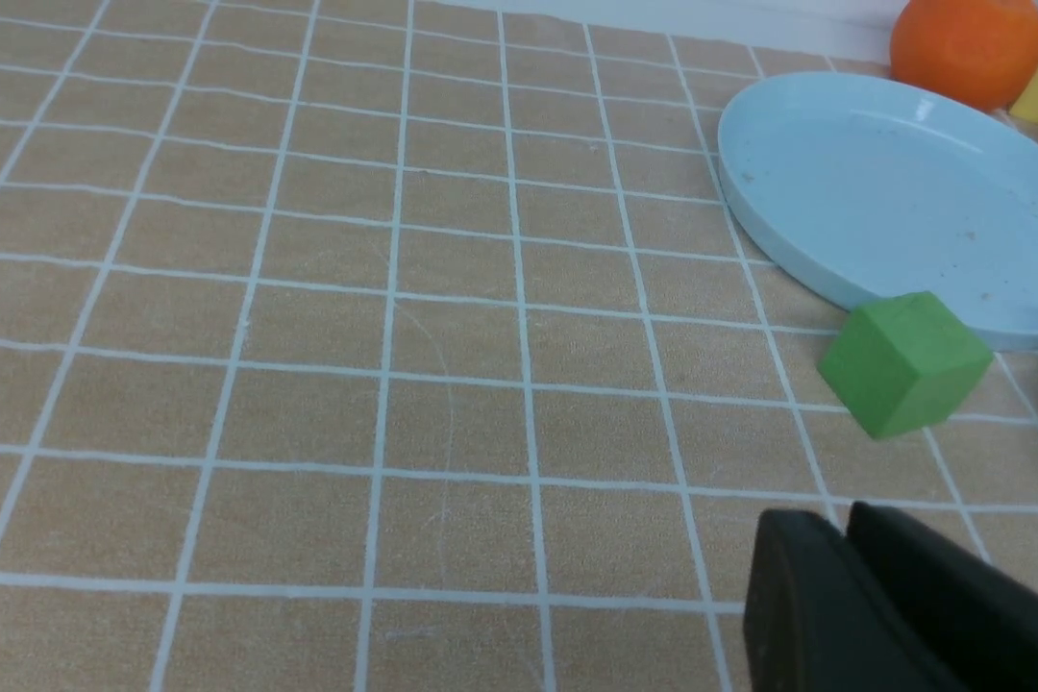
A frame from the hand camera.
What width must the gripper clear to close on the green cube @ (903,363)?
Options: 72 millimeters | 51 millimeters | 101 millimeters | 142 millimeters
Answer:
51 millimeters
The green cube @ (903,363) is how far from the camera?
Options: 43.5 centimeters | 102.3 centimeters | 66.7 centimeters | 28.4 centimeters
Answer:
28.4 centimeters
